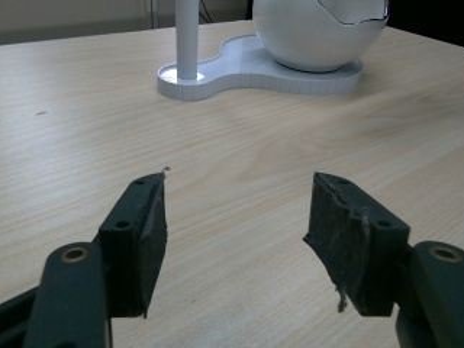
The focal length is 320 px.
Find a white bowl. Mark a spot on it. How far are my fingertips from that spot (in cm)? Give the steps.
Where the fingertips would meet: at (239, 195), depth ≈ 11.4 cm
White bowl: at (316, 32), depth ≈ 28.5 cm
Forward = object depth - fingertip depth = 28.5 - 11.4 = 17.1 cm
Right of the fingertips ≈ 8.5 cm
Down from the fingertips ≈ -13.6 cm
Distance = √(forward² + right² + down²) = √(17.1² + 8.5² + (-13.6)²) = 23.4 cm
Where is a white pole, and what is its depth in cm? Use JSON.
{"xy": [186, 48], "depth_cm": 28.5}
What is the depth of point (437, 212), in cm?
19.5
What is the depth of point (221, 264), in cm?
15.5
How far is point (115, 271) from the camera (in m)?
0.071
